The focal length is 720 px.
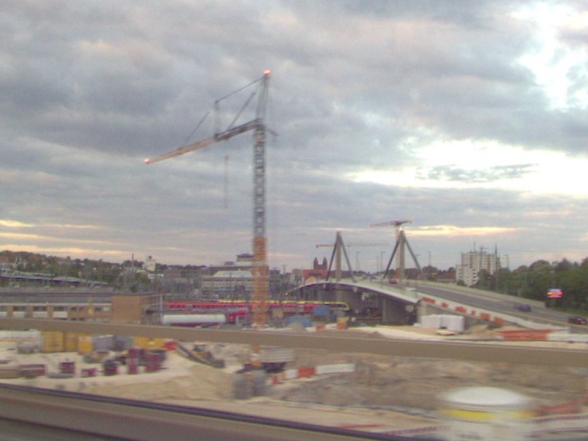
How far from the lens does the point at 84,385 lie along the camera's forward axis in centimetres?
5990

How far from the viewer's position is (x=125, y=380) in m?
61.3

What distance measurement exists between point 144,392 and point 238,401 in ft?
26.8

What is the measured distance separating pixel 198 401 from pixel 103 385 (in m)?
8.32

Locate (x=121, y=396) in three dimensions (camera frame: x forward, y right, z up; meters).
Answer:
(59.60, -14.75, -14.44)

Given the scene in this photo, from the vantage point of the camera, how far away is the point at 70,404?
56654mm

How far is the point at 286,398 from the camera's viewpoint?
61583 millimetres

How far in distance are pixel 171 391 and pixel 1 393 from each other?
559 inches

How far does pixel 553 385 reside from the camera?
79.7 meters

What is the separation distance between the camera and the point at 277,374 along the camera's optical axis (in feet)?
260

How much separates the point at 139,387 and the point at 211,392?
6542 millimetres

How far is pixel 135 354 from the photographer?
213 ft

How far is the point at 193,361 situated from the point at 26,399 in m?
23.3

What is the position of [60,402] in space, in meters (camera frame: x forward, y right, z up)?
(57.35, -19.22, -14.37)

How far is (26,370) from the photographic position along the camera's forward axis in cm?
6366

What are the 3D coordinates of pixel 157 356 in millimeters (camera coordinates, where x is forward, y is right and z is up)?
(66663, -12961, -12471)

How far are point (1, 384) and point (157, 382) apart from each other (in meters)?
13.2

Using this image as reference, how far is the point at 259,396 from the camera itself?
206 ft
